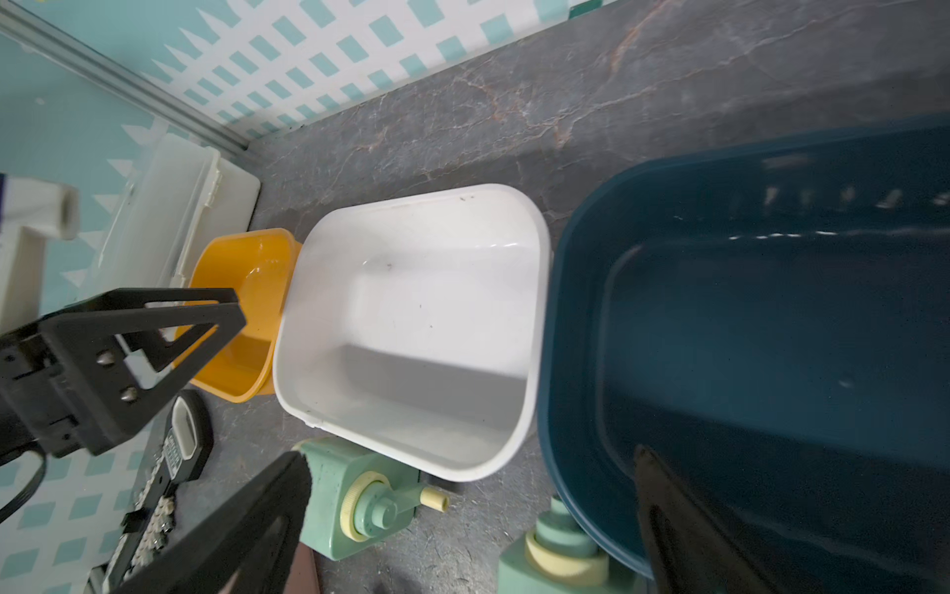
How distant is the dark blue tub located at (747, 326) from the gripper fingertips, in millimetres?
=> 173 mm
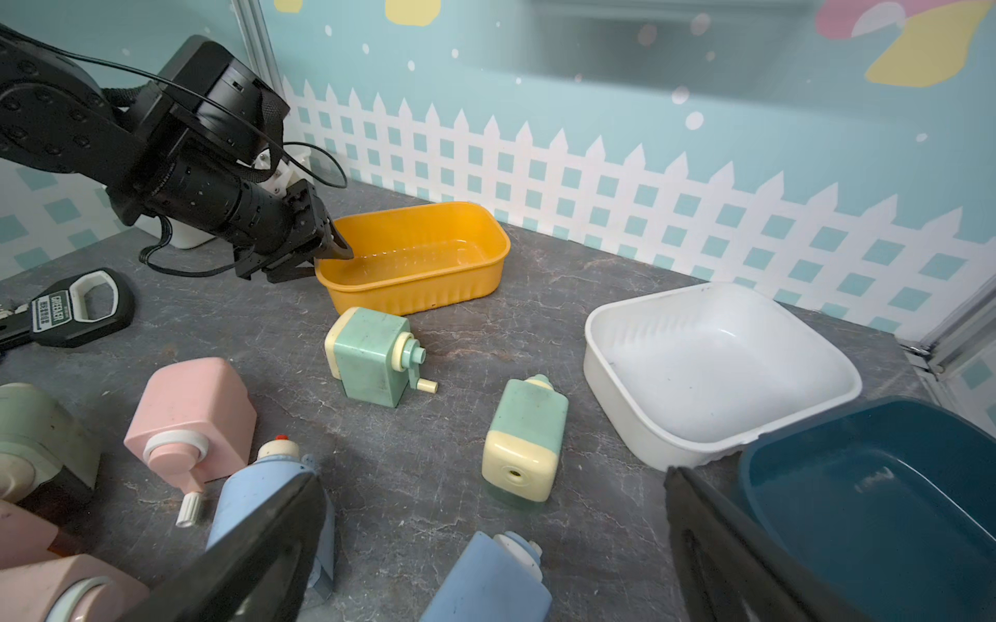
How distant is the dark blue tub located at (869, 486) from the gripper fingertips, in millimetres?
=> 428 mm
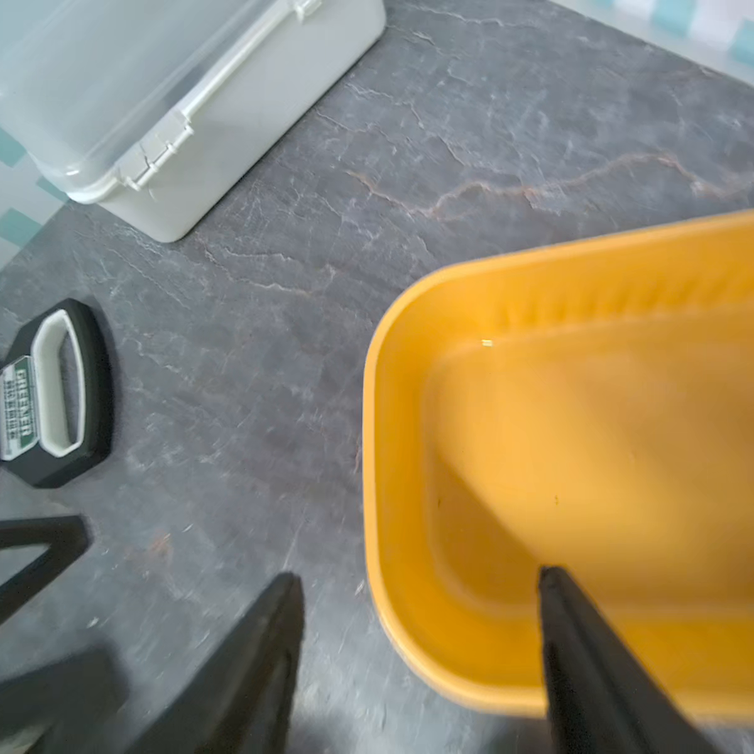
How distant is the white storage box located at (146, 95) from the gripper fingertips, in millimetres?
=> 319 mm
